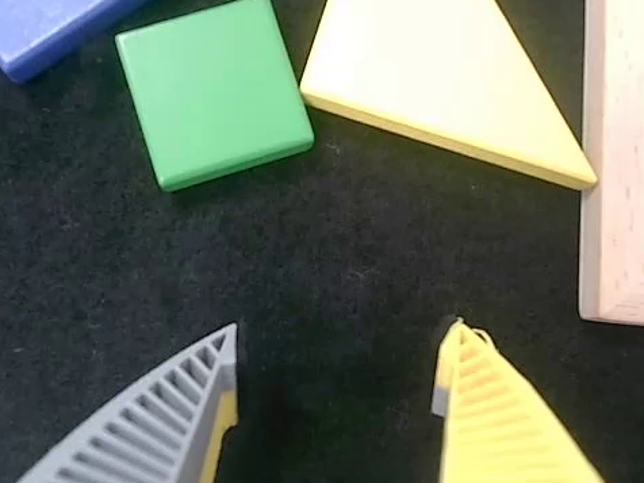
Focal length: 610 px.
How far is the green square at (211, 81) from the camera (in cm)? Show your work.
Actual size ≈ 3.5 cm
Edge pixels: (191, 15), (238, 169)
Size in pixels = √((238 - 191)² + (169 - 15)²) = 161 px
Depth = focal length × actual size / size in pixels = 610 × 3.5 / 161 = 13.3 cm
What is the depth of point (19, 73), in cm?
13.7
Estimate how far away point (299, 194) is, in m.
0.14
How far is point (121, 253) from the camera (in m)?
0.14
